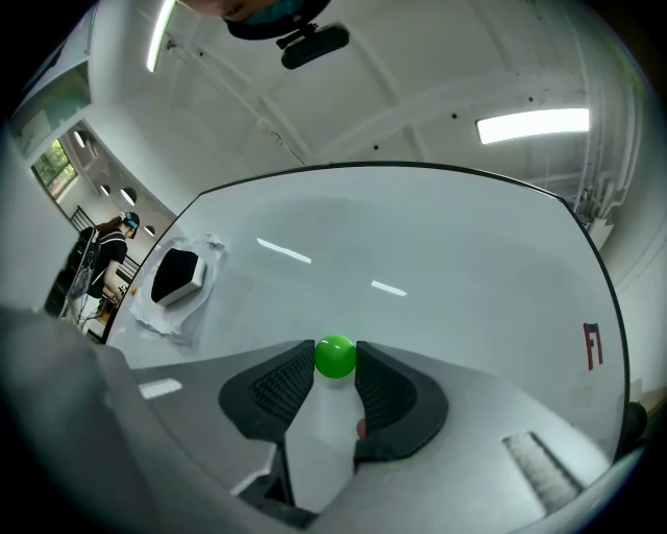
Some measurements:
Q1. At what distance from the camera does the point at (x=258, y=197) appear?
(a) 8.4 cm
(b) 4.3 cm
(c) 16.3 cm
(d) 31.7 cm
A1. (d) 31.7 cm

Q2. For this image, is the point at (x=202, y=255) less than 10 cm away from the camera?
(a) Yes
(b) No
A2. (b) No

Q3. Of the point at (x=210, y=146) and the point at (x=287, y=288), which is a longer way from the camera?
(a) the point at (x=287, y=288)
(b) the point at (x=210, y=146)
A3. (b) the point at (x=210, y=146)

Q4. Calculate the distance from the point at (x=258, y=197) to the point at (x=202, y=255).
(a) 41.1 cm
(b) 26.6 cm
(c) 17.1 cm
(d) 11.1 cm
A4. (c) 17.1 cm

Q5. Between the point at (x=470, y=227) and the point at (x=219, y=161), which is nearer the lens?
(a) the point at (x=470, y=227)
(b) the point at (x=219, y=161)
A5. (a) the point at (x=470, y=227)

